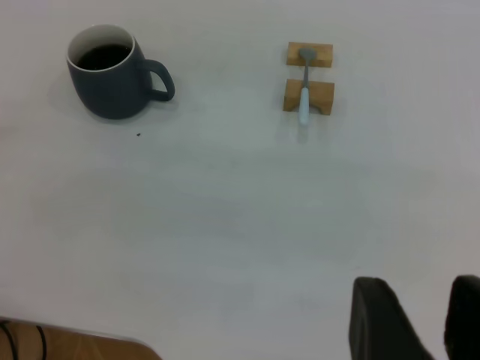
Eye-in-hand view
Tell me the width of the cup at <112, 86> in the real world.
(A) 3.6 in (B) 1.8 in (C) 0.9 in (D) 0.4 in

A

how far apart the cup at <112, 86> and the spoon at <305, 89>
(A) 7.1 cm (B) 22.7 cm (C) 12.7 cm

B

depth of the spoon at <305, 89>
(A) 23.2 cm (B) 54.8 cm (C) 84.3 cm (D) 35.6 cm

B

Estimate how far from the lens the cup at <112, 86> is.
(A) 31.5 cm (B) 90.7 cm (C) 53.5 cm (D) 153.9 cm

C

